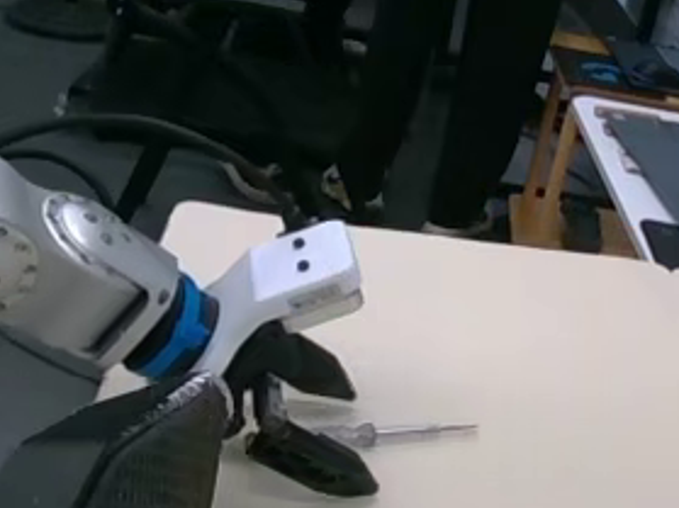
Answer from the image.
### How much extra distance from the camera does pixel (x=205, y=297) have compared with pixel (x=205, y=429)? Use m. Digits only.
0.367

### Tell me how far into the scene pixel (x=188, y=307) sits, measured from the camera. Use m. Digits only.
0.450

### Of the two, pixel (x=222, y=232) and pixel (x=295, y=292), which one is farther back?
pixel (x=222, y=232)

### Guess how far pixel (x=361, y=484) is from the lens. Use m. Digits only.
0.465

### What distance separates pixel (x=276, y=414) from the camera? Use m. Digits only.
0.458

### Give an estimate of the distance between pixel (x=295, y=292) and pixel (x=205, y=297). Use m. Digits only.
0.044

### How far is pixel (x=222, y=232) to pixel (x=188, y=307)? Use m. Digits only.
0.239

